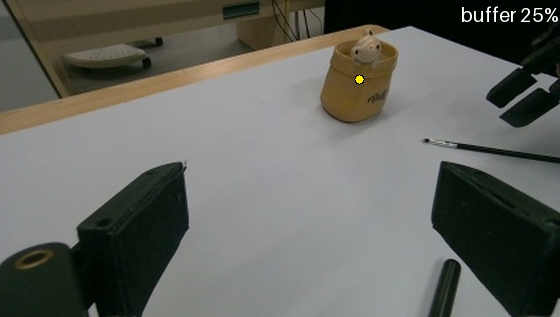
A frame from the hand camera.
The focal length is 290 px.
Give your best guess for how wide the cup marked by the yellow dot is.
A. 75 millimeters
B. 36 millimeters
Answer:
A.
